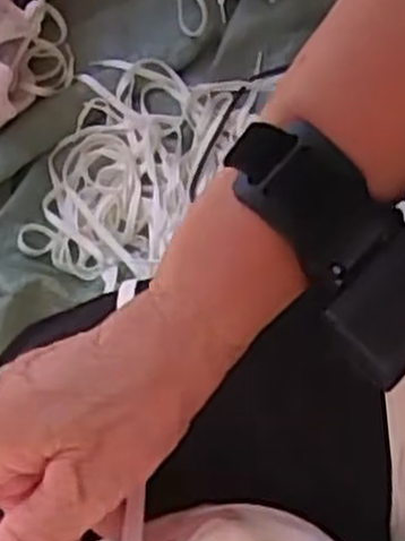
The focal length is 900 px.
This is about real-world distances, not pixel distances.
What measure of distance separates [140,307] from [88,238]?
20.75 inches

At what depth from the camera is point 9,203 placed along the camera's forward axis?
83.8 centimetres

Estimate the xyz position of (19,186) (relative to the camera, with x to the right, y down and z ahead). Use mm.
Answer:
(-171, -80, 856)

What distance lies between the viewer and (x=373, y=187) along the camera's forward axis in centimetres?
32.0

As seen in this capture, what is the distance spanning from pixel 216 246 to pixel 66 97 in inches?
24.72

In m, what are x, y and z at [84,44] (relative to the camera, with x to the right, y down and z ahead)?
(-0.127, -0.240, 0.947)

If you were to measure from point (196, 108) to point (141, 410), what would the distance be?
61.6cm

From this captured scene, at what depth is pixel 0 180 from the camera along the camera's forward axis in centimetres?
85.1

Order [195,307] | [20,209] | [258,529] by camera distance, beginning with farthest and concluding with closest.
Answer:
[20,209] > [258,529] > [195,307]

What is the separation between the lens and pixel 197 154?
2.821 feet

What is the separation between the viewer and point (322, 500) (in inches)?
17.39

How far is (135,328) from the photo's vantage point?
317 mm

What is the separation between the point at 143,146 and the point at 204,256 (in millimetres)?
590

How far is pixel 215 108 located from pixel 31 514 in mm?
627

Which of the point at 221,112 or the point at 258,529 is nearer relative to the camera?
the point at 258,529

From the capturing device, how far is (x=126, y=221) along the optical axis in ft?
2.784

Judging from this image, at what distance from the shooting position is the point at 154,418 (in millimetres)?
312

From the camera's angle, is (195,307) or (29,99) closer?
(195,307)

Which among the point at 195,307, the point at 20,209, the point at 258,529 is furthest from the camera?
the point at 20,209

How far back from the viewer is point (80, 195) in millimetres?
863

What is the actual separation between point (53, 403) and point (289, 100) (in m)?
0.130

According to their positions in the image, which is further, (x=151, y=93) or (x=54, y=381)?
(x=151, y=93)

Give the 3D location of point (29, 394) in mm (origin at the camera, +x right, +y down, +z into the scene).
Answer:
(-58, 40, 319)
